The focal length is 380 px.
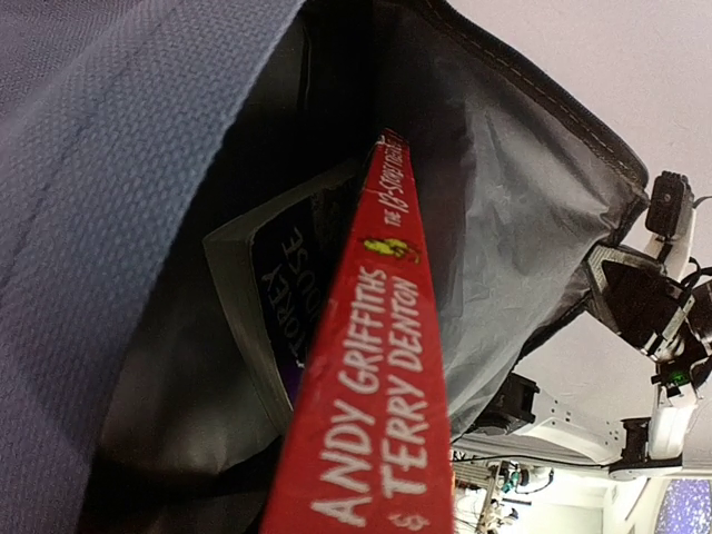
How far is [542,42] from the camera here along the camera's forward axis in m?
0.479

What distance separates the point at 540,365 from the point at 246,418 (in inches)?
25.07

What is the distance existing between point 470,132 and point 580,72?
1.633 ft

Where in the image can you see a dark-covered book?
[284, 295]

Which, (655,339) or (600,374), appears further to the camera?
(600,374)

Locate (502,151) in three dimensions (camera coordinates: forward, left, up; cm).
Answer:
(16.3, -7.3, 5.1)

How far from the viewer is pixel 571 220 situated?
18.5 cm

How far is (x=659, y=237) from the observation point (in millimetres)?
248

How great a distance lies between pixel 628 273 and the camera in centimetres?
23.1

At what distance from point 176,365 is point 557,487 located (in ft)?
20.423

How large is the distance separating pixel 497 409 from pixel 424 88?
0.428 meters

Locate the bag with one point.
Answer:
[100,167]

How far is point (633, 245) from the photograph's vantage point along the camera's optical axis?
1.644 feet

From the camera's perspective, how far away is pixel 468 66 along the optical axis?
151 millimetres

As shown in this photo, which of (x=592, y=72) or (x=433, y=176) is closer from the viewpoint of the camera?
(x=433, y=176)

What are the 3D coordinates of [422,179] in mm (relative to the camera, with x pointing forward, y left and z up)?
(171, -35, 37)

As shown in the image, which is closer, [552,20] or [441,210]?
[441,210]

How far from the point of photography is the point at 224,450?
0.167 metres

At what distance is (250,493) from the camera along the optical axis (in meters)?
0.170
